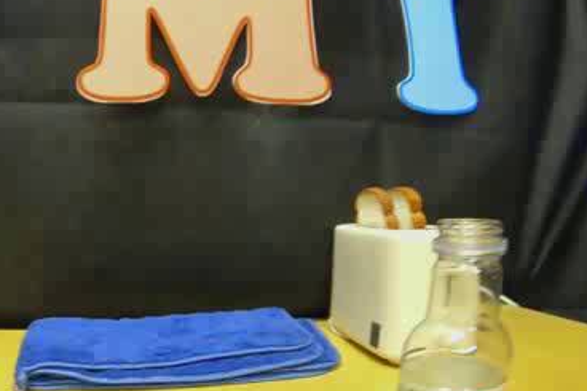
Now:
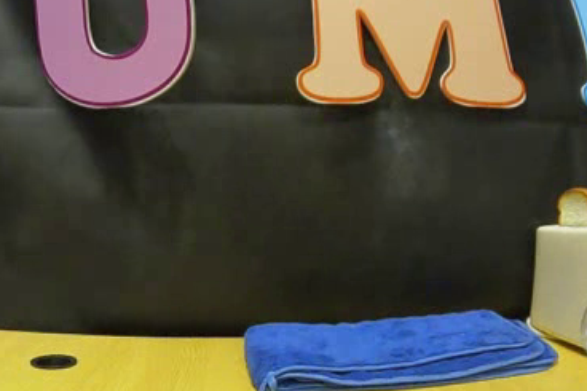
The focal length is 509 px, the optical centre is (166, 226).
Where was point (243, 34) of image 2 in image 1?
[33, 33]
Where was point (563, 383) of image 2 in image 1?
[334, 390]
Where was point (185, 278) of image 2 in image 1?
out of view
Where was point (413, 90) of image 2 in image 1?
[202, 87]
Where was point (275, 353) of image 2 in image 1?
[38, 348]
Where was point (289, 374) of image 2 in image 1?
[42, 370]
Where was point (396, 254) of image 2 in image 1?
[181, 250]
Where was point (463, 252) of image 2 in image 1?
[260, 250]
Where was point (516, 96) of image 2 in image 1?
[318, 93]
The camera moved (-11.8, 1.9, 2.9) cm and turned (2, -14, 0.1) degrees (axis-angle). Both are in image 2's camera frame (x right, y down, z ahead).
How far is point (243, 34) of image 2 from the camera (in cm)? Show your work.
Match in image 1: (33, 33)
Lens distortion: too large to triangulate
Estimated depth ~ 61.2 cm
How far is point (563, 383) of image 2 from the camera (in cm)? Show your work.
Match in image 1: (334, 390)
Lens distortion: too large to triangulate
Estimated depth ~ 35.9 cm
